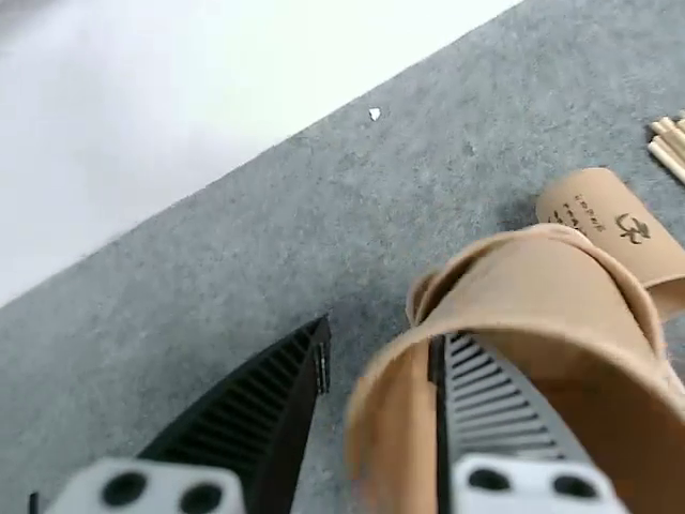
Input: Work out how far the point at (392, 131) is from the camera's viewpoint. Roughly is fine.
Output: It's about 39 centimetres away.
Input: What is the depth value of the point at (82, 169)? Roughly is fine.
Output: That's 41 centimetres.
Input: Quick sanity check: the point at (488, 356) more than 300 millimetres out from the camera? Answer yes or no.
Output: no
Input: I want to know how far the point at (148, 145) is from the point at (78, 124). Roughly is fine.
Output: I get 6 centimetres.
